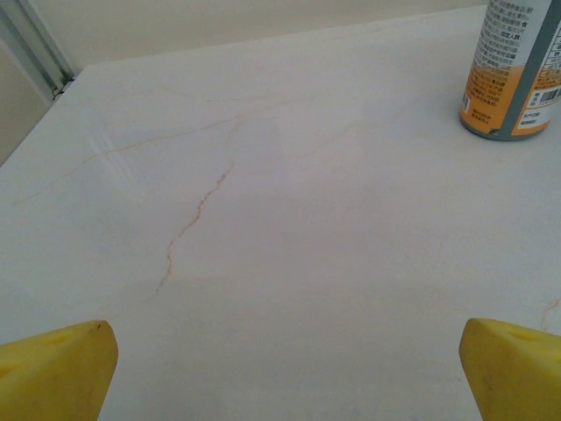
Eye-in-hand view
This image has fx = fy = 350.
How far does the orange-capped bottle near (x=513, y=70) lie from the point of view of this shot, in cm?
18.4 centimetres
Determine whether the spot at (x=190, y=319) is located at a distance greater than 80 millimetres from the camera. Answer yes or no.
Yes
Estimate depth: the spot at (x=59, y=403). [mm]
73 millimetres
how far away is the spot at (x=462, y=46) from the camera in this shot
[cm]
30.4 centimetres
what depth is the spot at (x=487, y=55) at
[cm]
19.2 centimetres
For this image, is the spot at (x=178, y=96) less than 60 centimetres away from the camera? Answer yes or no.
Yes
